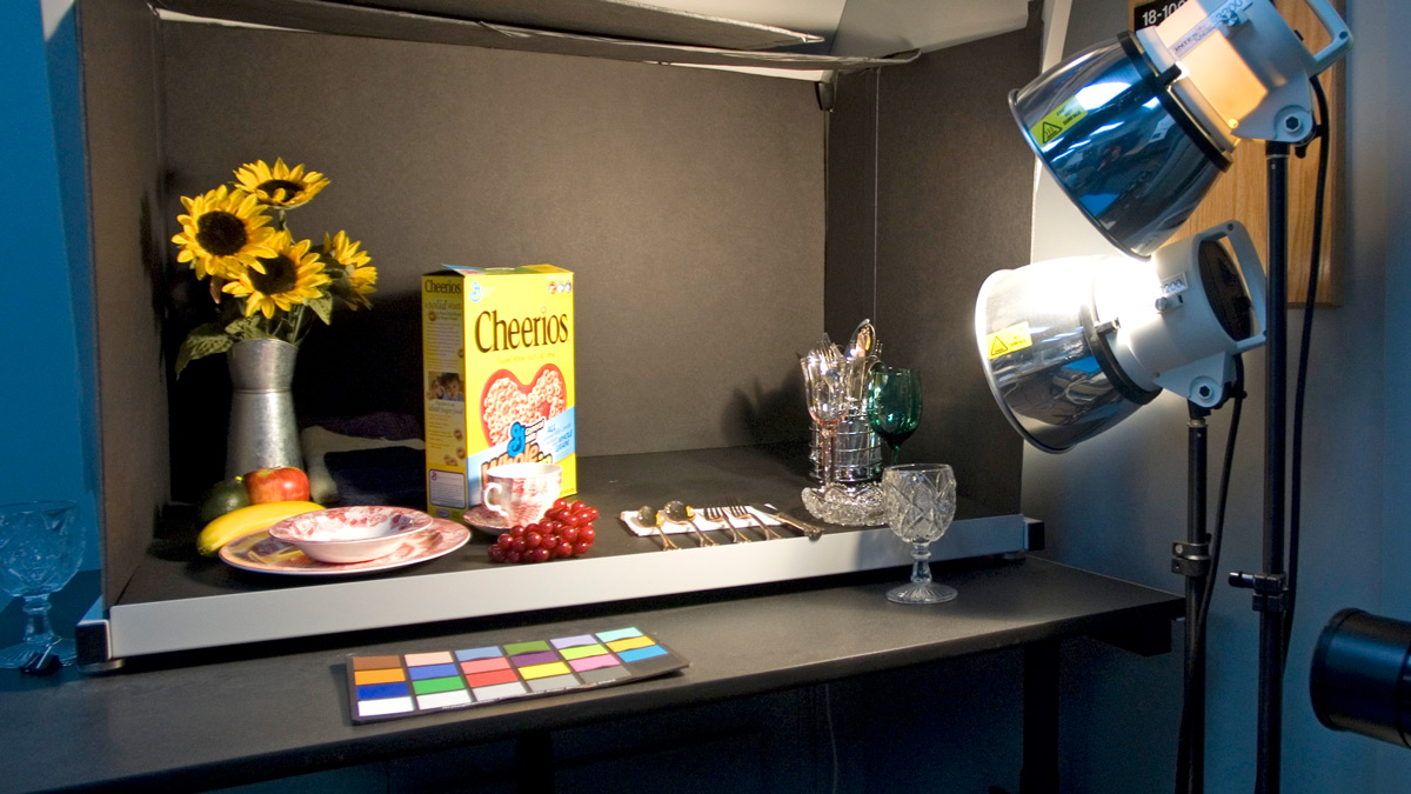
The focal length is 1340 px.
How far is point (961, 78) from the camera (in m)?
1.664
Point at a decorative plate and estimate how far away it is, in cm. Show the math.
Pixel: (302, 564)
Edge pixels: (220, 559), (468, 539)
Span in pixels = √((468 − 220)² + (559 − 539)²) = 249 px
Actual span ≈ 24.7 cm
Distance from the camera = focal length × actual span ÷ span in pixels = 1340 × 24.7 ÷ 249 = 132.9 cm
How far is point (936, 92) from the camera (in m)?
1.714
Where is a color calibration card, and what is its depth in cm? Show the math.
Pixel: (502, 672)
Edge pixels: (350, 691), (689, 662)
Span in pixels = √((689 − 350)² + (691 − 662)²) = 340 px
Actual span ≈ 30.3 cm
Distance from the camera = focal length × actual span ÷ span in pixels = 1340 × 30.3 ÷ 340 = 119.4 cm
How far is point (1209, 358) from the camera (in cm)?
121.2
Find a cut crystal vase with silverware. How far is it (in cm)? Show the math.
Pixel: (842, 431)
Edge pixels: (846, 525), (858, 325)
Span in pixels = √((858 − 846)² + (525 − 325)²) = 200 px
Actual span ≈ 24.9 cm
Distance from the camera = focal length × actual span ÷ span in pixels = 1340 × 24.9 ÷ 200 = 166.8 cm
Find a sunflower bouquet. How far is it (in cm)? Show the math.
Pixel: (266, 260)
Edge pixels: (218, 189), (308, 331)
Span in pixels = √((308 − 218)² + (331 − 189)²) = 168 px
Actual span ≈ 19.0 cm
Distance from the camera = focal length × actual span ÷ span in pixels = 1340 × 19.0 ÷ 168 = 151.5 cm
